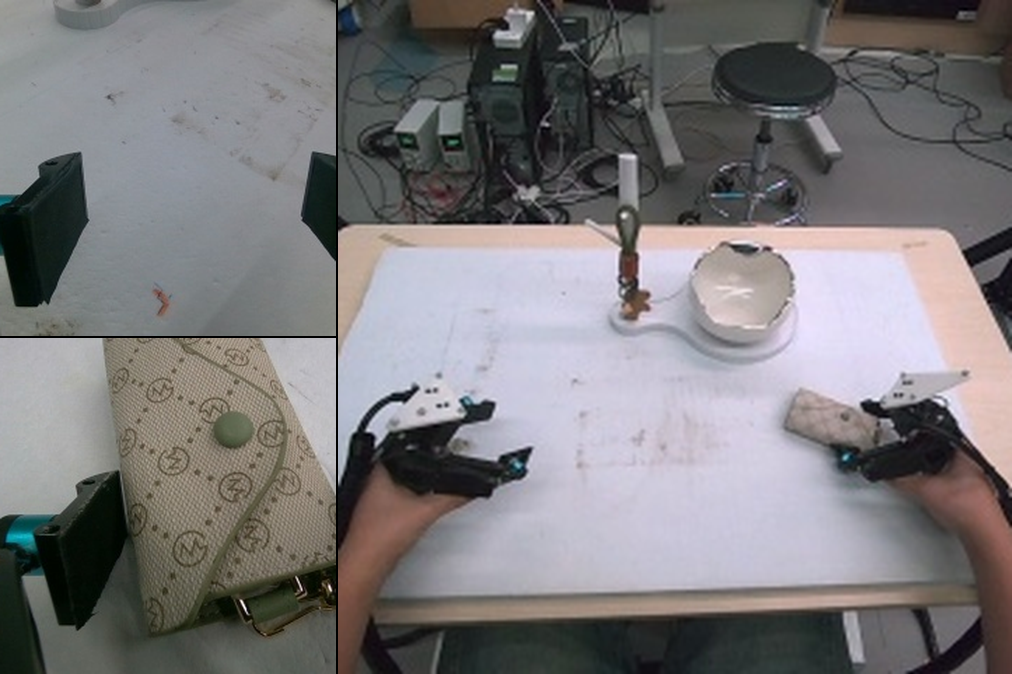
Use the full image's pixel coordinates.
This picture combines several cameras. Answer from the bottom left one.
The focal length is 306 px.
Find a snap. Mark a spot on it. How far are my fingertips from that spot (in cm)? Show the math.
Where the fingertips would meet: at (233, 523), depth ≈ 11.2 cm
Snap: at (234, 431), depth ≈ 7.5 cm
Ahead = object depth - fingertip depth = 7.5 - 11.2 = -3.7 cm
Right of the fingertips ≈ -0.3 cm
Down from the fingertips ≈ -2.5 cm
Distance = √(ahead² + right² + down²) = √((-3.7)² + (-0.3)² + (-2.5)²) = 4.5 cm
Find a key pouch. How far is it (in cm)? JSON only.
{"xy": [221, 478], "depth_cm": 7.3}
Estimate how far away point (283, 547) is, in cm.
7.1
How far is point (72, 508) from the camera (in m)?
0.07
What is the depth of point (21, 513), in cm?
10.0
